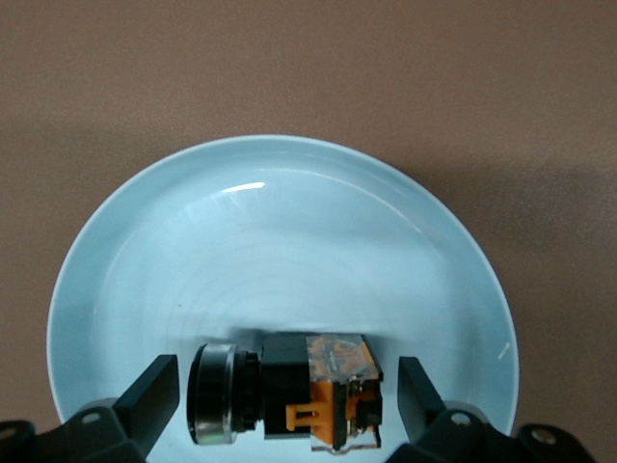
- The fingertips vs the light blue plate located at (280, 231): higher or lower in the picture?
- Lower.
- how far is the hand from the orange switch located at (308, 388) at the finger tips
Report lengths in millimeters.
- ~39 millimeters.
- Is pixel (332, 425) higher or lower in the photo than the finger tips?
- Lower.
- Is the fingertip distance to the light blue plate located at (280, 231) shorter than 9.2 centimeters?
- Yep.
